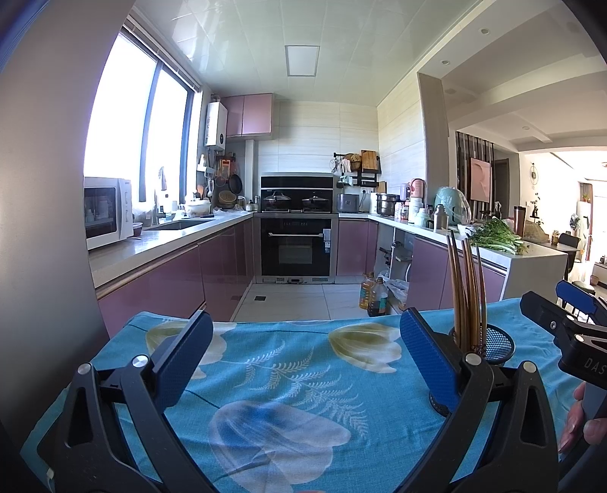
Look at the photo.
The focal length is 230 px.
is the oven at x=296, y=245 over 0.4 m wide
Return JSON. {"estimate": true}
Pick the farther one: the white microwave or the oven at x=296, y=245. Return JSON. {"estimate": "oven"}
